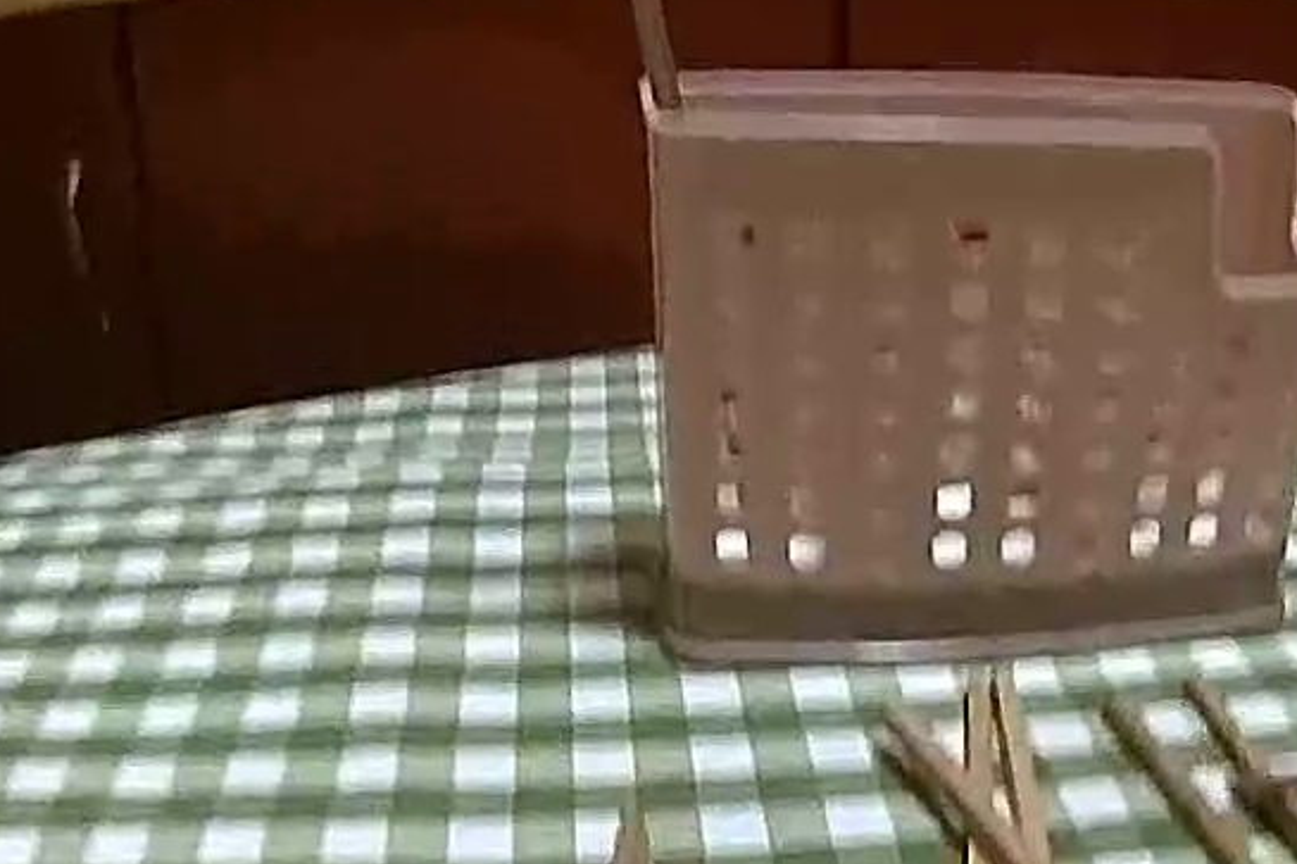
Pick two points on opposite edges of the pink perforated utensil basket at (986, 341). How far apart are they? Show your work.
Physical size ≈ 15.9 cm
Edges: (988, 74), (1005, 650)
Apparent size = √((1005 − 988)² + (650 − 74)²) = 576 px
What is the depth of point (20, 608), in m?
0.436
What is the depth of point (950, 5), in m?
0.687
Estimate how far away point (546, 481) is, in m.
0.502
